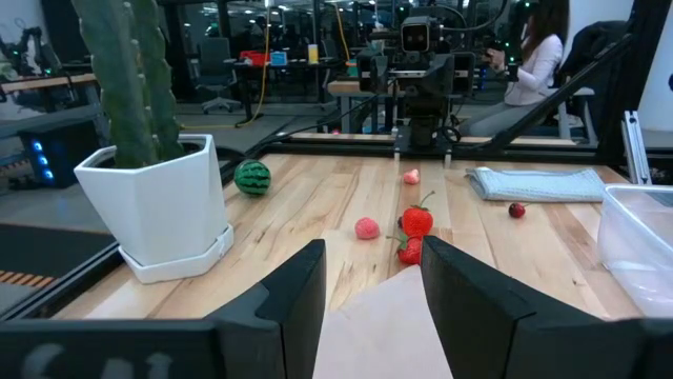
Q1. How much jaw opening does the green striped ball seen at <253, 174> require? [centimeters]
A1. 5.9

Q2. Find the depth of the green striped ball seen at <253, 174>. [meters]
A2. 0.572

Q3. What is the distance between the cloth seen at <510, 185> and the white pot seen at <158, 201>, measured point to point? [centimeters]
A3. 51.1

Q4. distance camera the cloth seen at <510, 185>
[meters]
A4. 0.556

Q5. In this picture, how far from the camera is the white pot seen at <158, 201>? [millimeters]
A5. 344

